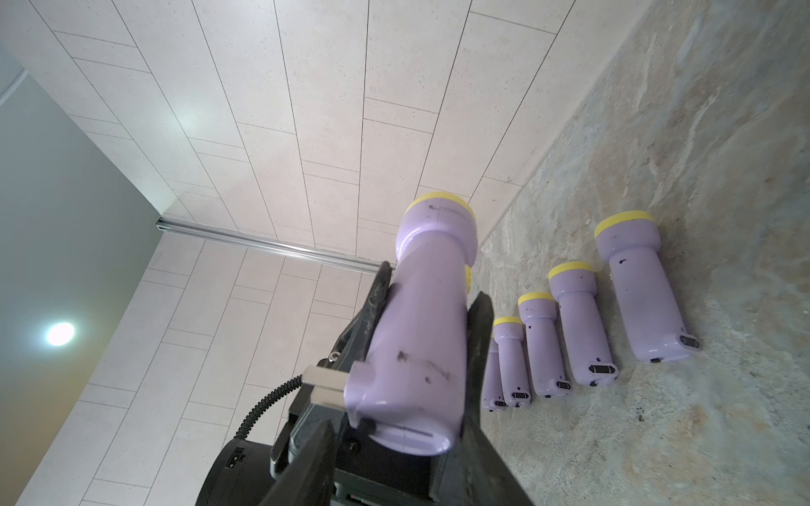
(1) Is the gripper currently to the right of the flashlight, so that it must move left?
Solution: No
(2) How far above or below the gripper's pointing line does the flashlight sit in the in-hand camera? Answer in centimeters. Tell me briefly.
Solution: 1.6 cm up relative to the gripper axis.
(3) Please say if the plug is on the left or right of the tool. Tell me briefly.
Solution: Left, that's it.
